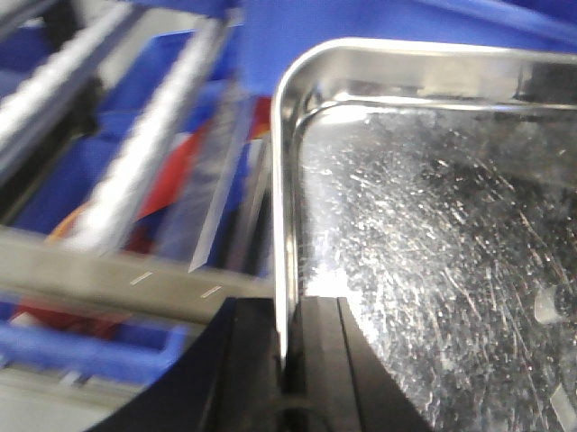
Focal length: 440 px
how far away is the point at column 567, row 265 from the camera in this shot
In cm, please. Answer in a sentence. The distance between the lens and the point at column 567, row 265 is 17.4 cm.
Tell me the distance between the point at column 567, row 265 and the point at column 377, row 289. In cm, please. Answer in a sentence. The estimated distance from the point at column 377, row 289 to the point at column 567, row 265 is 8.0 cm.
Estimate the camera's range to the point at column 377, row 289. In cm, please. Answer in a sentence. Along the camera's viewing axis, the point at column 377, row 289 is 15.6 cm out.
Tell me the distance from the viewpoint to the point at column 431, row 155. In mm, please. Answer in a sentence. From the viewpoint of this photo, the point at column 431, row 155 is 169 mm away.
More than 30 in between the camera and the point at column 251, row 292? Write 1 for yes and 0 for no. 0
